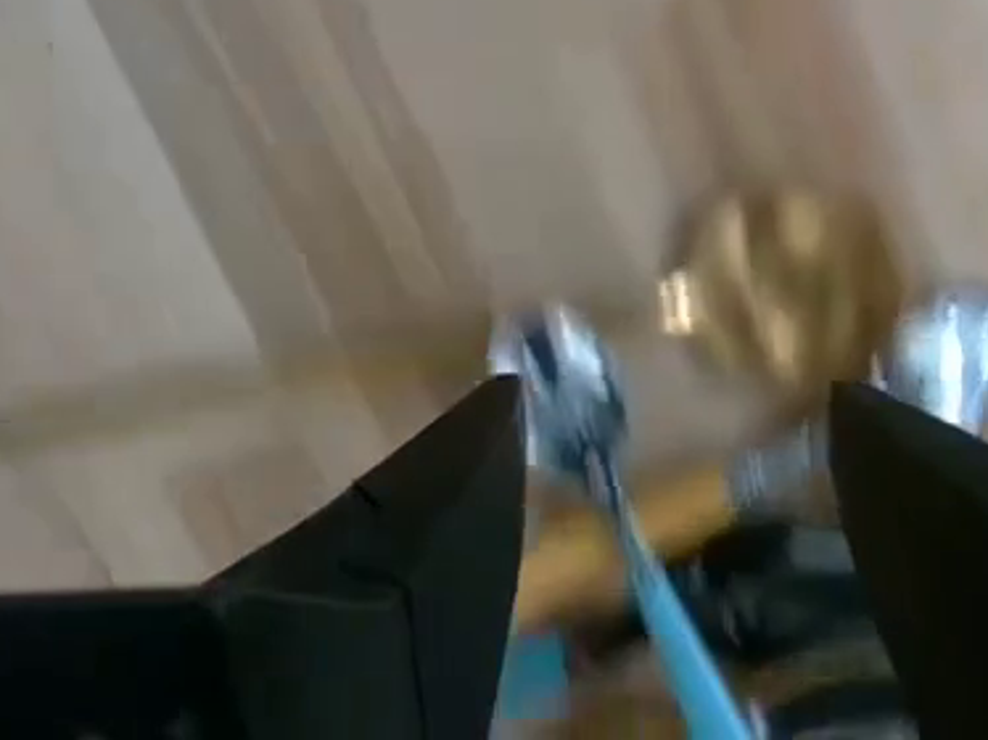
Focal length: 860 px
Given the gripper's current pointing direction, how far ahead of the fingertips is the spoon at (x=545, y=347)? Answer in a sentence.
Depth-wise, along the approach, the spoon at (x=545, y=347) lies in front of the fingers by 8.9 cm.
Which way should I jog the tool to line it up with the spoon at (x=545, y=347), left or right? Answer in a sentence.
From the hand's current position, the spoon at (x=545, y=347) is to the left.
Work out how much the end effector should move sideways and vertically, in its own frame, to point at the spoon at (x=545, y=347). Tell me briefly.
Shift 2.8 cm left and 3.6 cm down.
